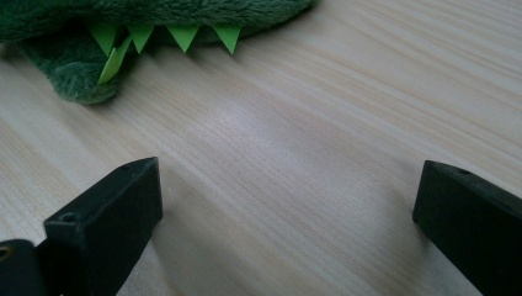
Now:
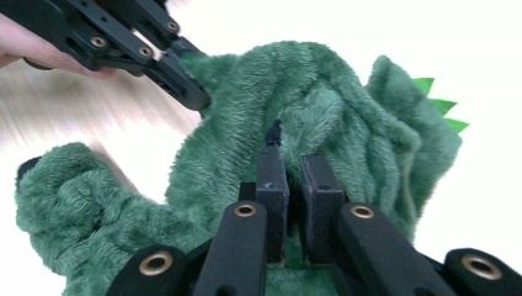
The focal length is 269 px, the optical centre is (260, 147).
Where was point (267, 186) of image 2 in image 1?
moved
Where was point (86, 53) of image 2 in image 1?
out of view
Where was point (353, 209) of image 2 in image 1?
on the gripper
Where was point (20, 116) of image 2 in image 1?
out of view
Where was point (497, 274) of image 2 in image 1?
on the gripper
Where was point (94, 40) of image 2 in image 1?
out of view
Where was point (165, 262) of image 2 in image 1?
on the gripper
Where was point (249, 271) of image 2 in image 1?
on the gripper
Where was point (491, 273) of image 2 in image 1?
on the gripper
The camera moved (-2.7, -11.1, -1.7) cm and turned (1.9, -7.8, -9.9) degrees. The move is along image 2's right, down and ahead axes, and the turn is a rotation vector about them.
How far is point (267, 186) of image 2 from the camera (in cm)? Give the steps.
Same point in image 1: it moved, so can't triangulate
Estimated depth ≈ 7.4 cm
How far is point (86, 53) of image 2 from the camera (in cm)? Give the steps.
Same point in image 1: out of view, so can't triangulate
Estimated depth ≈ 13.9 cm
